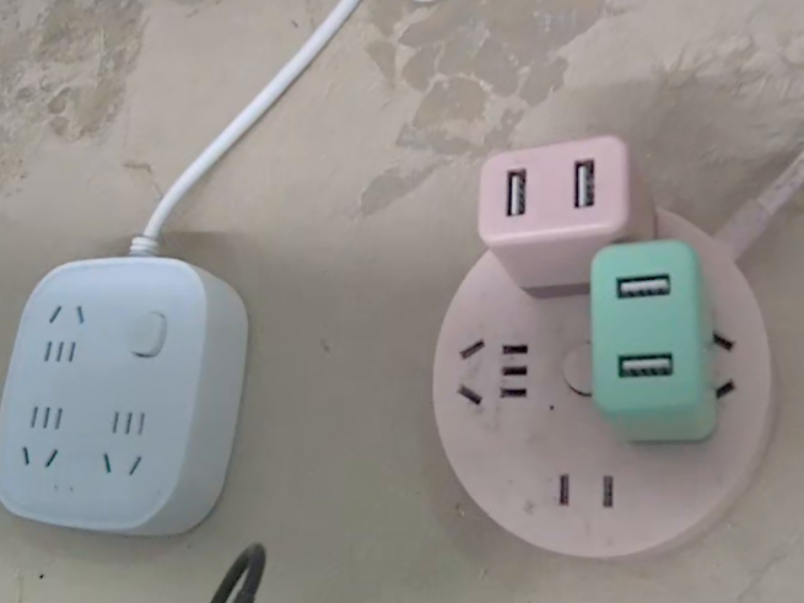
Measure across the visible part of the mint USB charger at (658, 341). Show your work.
True span: about 2.7 cm
Edges: (591, 346), (711, 338)
Apparent span = sqrt((711 - 591)^2 + (346 - 338)^2) = 120 px
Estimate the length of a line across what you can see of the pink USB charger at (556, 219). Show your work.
True span: about 4.3 cm
Edges: (479, 233), (648, 203)
Apparent span = sqrt((648 - 479)^2 + (233 - 203)^2) = 172 px
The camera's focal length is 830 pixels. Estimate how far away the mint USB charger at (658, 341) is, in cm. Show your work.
Depth = focal length * true span / apparent span = 830 * 2.7 / 120 = 18.7 cm
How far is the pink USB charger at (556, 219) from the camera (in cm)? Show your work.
Depth = focal length * true span / apparent span = 830 * 4.3 / 172 = 20.8 cm
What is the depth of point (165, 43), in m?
0.394
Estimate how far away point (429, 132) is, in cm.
32.2
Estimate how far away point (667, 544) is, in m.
0.228
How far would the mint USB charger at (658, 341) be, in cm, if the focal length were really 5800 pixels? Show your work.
Depth = focal length * true span / apparent span = 5800 * 2.7 / 120 = 130.5 cm
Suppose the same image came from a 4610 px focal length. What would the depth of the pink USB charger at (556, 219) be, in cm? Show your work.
Depth = focal length * true span / apparent span = 4610 * 4.3 / 172 = 115.2 cm
